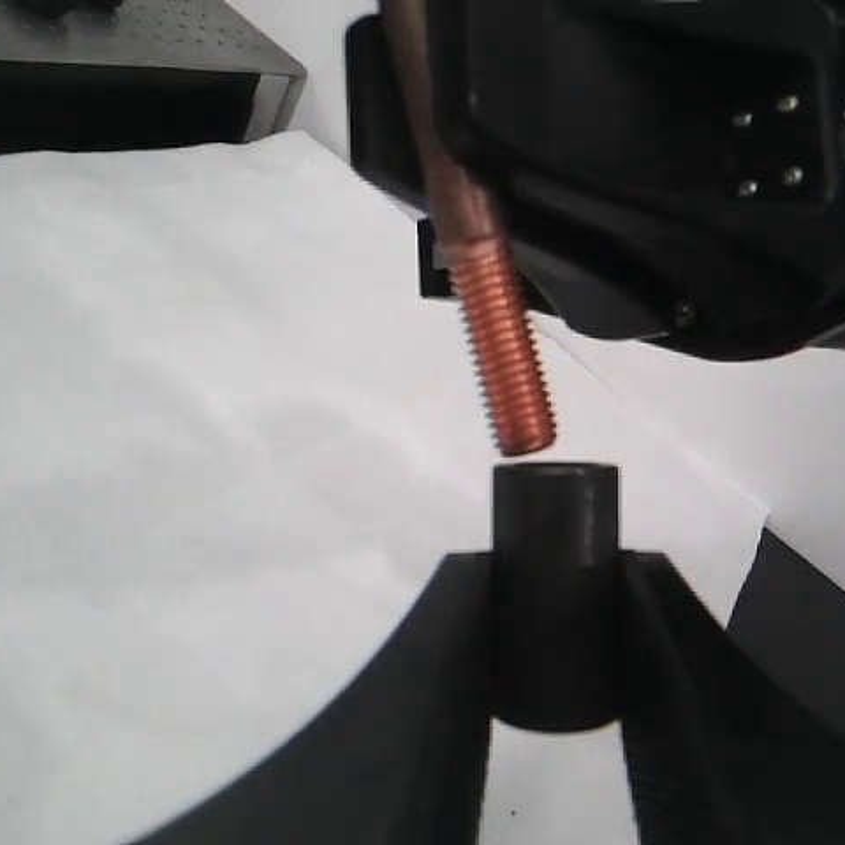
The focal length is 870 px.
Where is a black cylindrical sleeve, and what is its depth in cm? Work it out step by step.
Position in the image: (553, 520)
Endpoints: (556, 463), (556, 731)
Apparent size = 731 − 463 = 268 px
Actual size ≈ 3.2 cm
Depth = focal length × actual size / apparent size = 870 × 3.2 / 268 = 10.4 cm
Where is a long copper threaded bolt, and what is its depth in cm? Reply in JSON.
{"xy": [502, 351], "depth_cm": 11.9}
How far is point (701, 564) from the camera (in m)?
0.64
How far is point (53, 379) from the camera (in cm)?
46.1
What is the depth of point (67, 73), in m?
0.60
